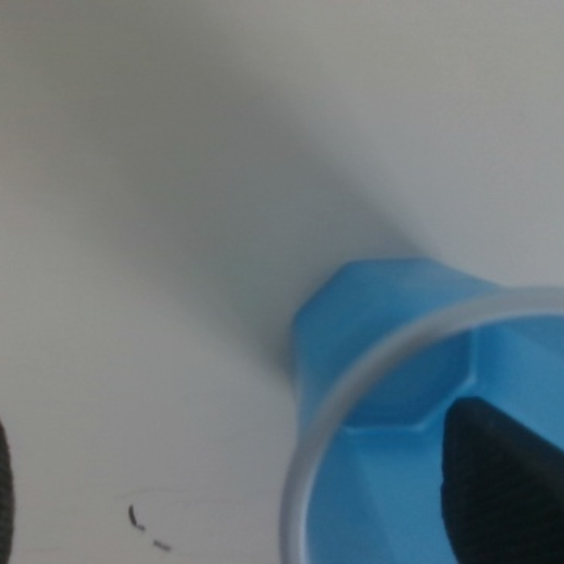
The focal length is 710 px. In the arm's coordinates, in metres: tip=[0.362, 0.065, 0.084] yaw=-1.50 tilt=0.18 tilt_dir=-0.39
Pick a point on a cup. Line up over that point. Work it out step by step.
Cup: at (397, 331)
Spot straight below the gripper: (204, 354)
Gap right in the picture ≈ 0.048 m
Gap up in the picture ≈ 0.006 m
Picture right, in the arm's axes = (cos(yaw), sin(yaw)) = (cos(-1.50), sin(-1.50)) = (0.071, -0.997)
Picture up, in the arm's axes = (-sin(yaw), cos(yaw)) = (0.997, 0.071)
Move = gap right × picture right + gap up × picture up = 0.048 × (0.071, -0.997) + 0.006 × (0.997, 0.071) = (0.009, -0.047) m
New position = tip + move = (0.362, 0.065) + (0.009, -0.047) = (0.371, 0.018) m
Length of the move = √(0.009² + (-0.047)²) = 0.048 m
Lined up already (within 0.02 m)? 0.048 ≥ 0.02, so no
